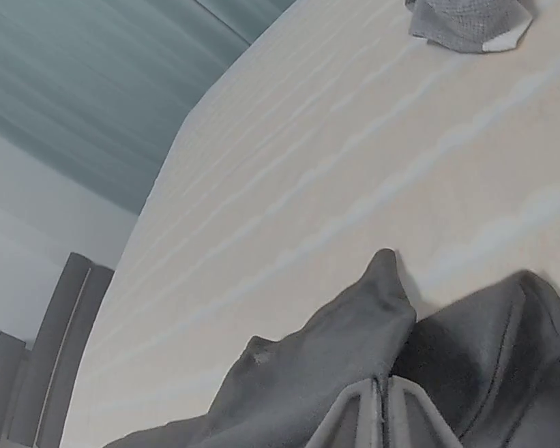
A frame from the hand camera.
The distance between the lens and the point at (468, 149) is 188 mm.
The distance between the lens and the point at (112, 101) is 1785 mm.
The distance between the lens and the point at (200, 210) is 567 mm.
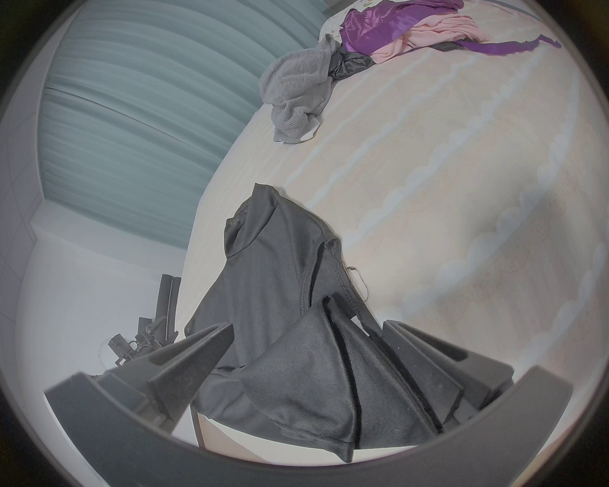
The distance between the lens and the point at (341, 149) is 195 mm.
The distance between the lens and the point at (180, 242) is 2054 mm.
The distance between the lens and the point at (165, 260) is 1924 mm.
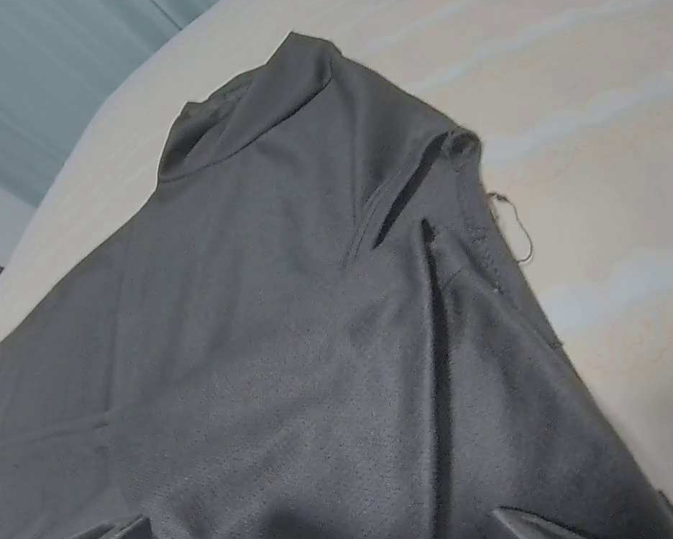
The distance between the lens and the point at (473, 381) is 103 mm.
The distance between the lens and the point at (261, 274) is 177 mm.
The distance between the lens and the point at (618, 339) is 93 mm.
